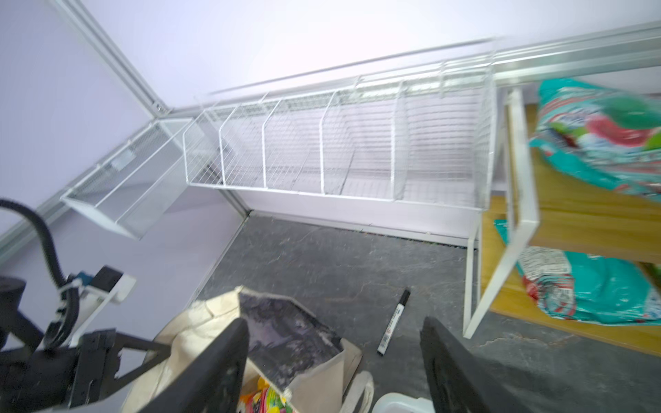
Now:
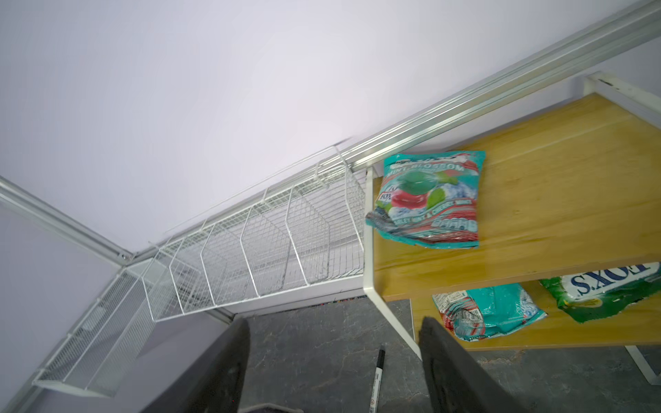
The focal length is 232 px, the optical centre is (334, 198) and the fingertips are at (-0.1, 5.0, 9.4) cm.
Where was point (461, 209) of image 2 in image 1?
out of view
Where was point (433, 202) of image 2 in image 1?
[657, 144]
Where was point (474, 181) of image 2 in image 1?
out of view
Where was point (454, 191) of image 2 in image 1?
out of view
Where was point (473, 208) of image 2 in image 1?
out of view
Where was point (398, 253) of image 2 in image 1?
[555, 195]
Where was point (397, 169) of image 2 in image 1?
[582, 92]
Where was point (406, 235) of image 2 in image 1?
[610, 173]
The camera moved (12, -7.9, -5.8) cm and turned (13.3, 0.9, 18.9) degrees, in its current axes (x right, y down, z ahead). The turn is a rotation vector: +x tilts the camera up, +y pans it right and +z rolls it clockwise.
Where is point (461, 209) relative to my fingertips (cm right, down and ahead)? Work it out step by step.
Match in image 1: out of view, so can't triangulate
Depth ≈ 22.9 cm
Right of the camera = (x − centre x) × depth ÷ focal length = (461 − 334) × 22.9 ÷ 232 = 12.5 cm
Down from the camera = (y − centre y) × depth ÷ focal length = (209 − 198) × 22.9 ÷ 232 = 1.1 cm
Offset = (right, down, depth) − fingertips = (12.5, 1.1, 22.9) − (-0.1, 5.0, 9.4) = (12.6, -3.9, 13.5) cm
Between the fingers? no
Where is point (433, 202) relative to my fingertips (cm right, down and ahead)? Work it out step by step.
Match in image 1: (657, 144)
Lens distortion: small
With the camera's turn undone = (657, 144) rotated by (-13.3, -0.9, -18.9) degrees = (601, 107)
Parallax in x = 601 − 433 = 168 px
Pixels from centre = 601 − 334 = 267 px
Depth = (focal length × move right − pixels from centre × move ahead) ÷ parallax = (232 × 12 − 267 × (-5.8)) ÷ 168 = (2784 − (-1548.6)) ÷ 168 = 4332.6 ÷ 168 = 25.8 cm
Right of the camera = (x − centre x) × depth ÷ focal length = (433 − 334) × 25.8 ÷ 232 = 11.0 cm
Down from the camera = (y − centre y) × depth ÷ focal length = (202 − 198) × 25.8 ÷ 232 = 0.4 cm
Offset = (right, down, depth) − fingertips = (11.0, 0.4, 25.8) − (-0.1, 5.0, 9.4) = (11.1, -4.6, 16.4) cm
Between the fingers? no
